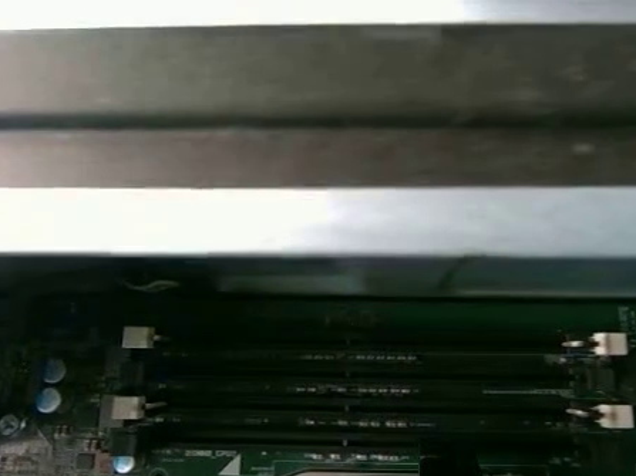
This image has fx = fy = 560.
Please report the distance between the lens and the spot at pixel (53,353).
198mm
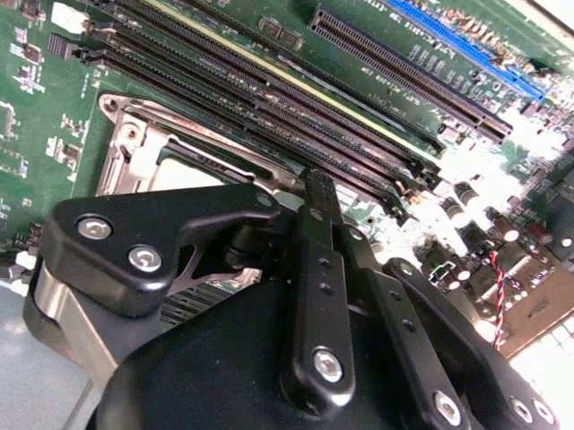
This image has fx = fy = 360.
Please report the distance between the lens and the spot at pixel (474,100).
143mm
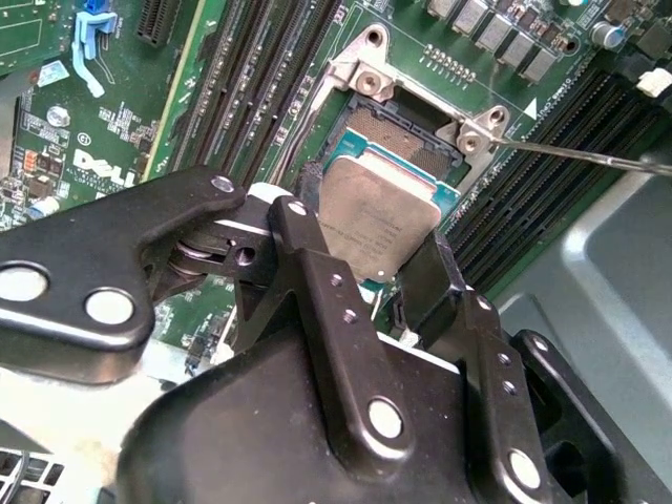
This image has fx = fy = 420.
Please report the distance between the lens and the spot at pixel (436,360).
93mm
